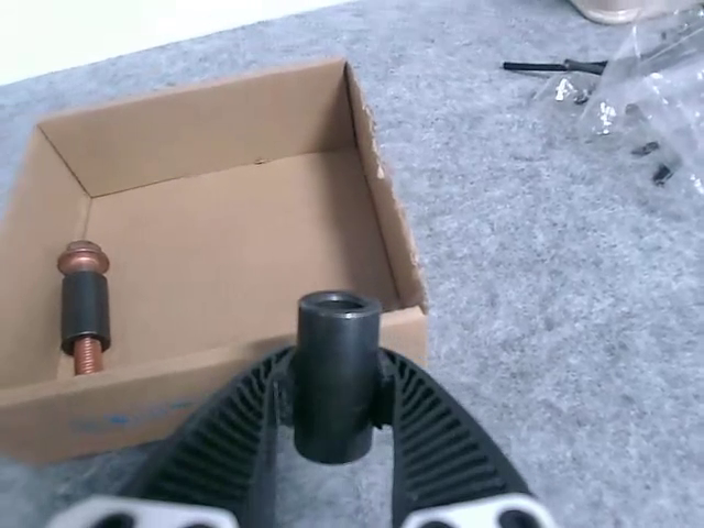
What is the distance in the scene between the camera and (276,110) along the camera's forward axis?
0.819 ft

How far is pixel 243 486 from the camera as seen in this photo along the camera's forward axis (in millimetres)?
81

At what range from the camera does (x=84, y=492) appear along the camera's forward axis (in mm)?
175

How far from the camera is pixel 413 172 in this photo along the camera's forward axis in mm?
259

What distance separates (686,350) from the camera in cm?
18.6

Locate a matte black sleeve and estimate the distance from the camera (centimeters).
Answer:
(336, 331), 11.0 centimeters

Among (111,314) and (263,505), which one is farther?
(111,314)

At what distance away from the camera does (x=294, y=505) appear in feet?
0.547

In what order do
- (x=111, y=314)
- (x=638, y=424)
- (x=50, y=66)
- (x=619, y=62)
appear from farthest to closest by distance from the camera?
(x=50, y=66) → (x=619, y=62) → (x=111, y=314) → (x=638, y=424)

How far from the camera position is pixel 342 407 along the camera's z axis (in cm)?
11.4

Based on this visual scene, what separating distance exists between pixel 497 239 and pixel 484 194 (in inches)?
1.16

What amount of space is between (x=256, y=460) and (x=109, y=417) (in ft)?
0.322

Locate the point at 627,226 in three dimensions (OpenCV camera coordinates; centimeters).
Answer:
(11.8, -1.7, 22.4)

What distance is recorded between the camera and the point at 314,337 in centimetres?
11.1

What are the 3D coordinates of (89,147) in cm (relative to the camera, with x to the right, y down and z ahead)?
(-13.5, -5.7, 24.4)

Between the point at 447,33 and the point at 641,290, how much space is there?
0.732 feet

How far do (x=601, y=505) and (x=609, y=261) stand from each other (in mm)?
100

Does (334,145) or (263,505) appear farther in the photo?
(334,145)
